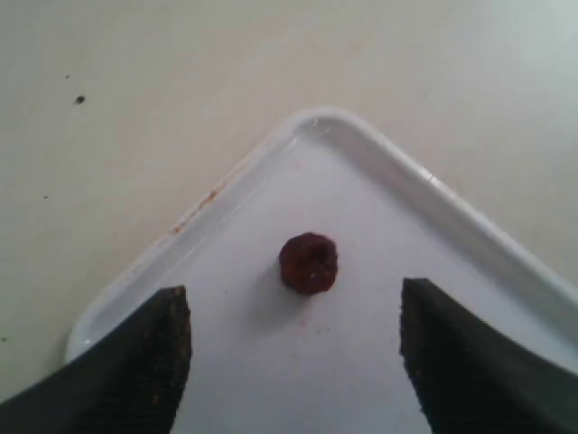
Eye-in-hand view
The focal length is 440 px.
Where is the tray seen at (285, 362) vertically relative to where my hand is pointing, in the wrist camera image?
A) 0.074 m up
B) 0.074 m down
Answer: B
How far must you still advance to be level with the tray seen at (285, 362)?
A) 0.032 m
B) 0.304 m
C) 0.143 m
D) 0.068 m
Answer: D
